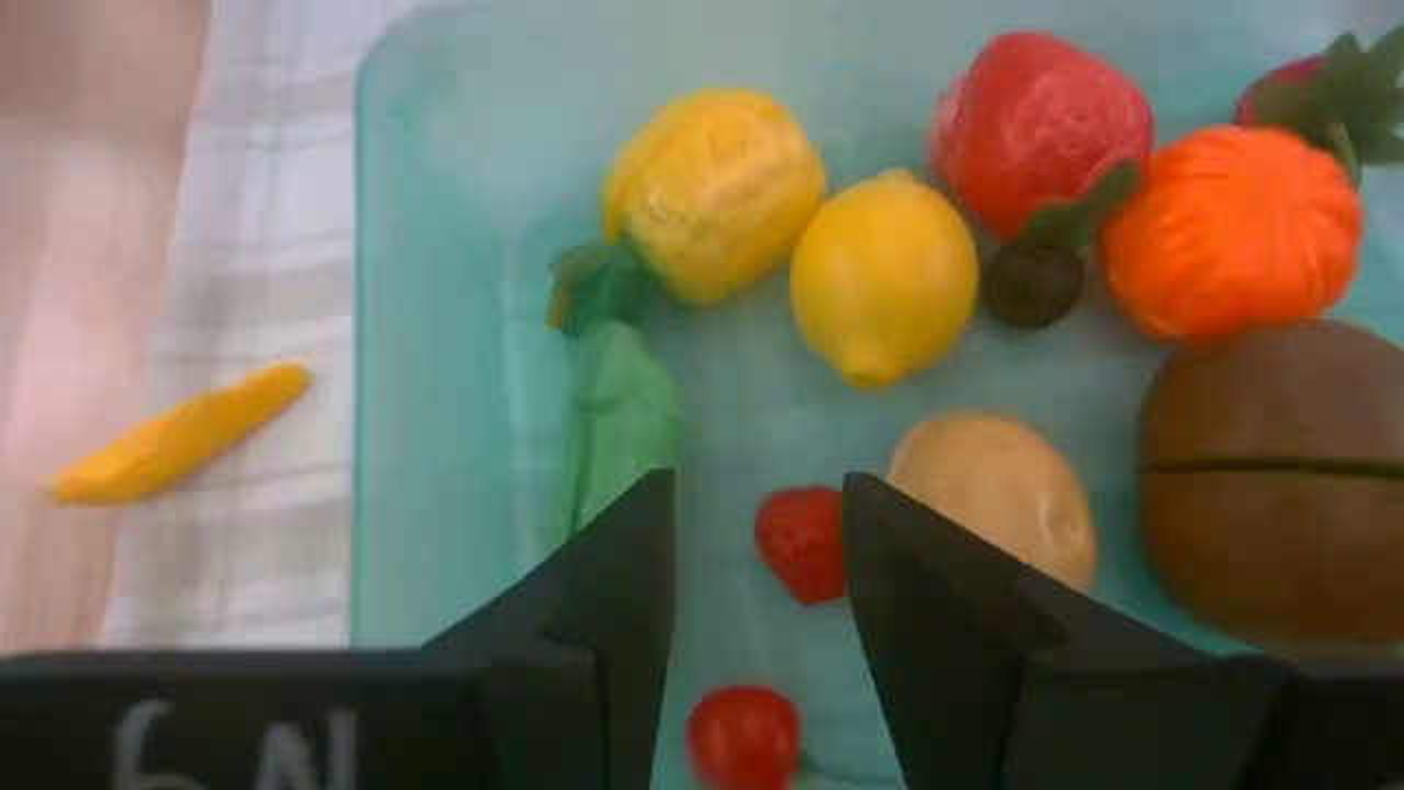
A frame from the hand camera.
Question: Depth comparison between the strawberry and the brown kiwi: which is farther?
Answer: strawberry

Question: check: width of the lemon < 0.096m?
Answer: Yes.

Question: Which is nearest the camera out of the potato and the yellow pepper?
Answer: potato

